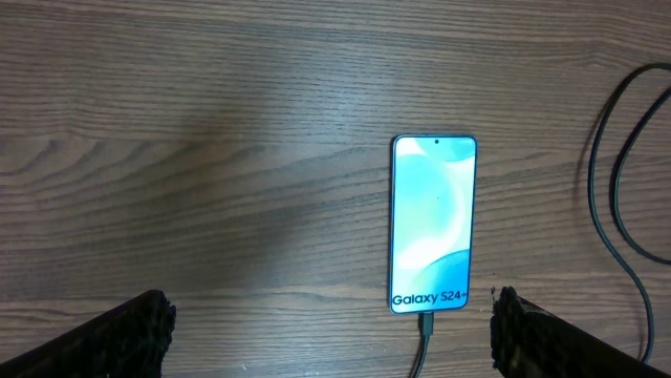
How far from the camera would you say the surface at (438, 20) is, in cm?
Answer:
27.9
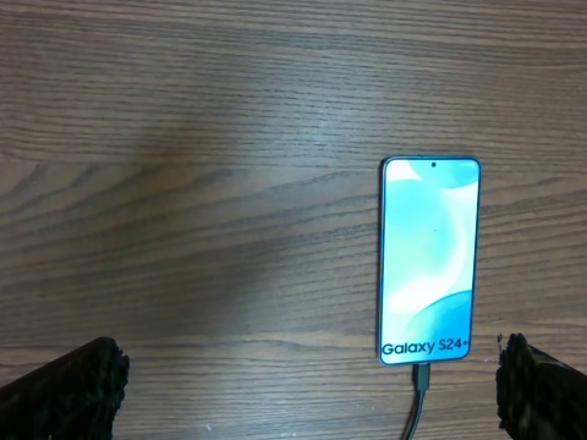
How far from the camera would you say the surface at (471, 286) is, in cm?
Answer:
29.7
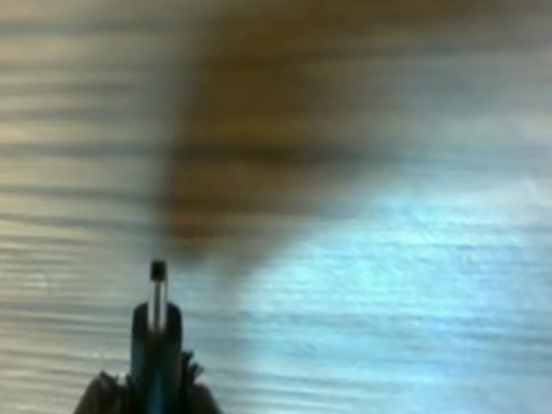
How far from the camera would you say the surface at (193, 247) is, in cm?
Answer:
11.1
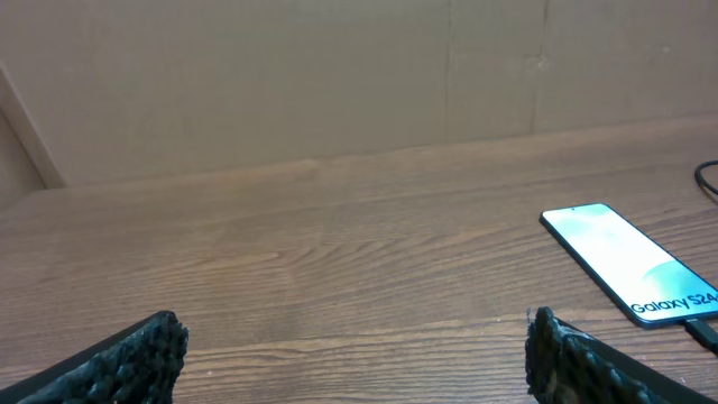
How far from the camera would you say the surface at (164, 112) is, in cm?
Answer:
59.2
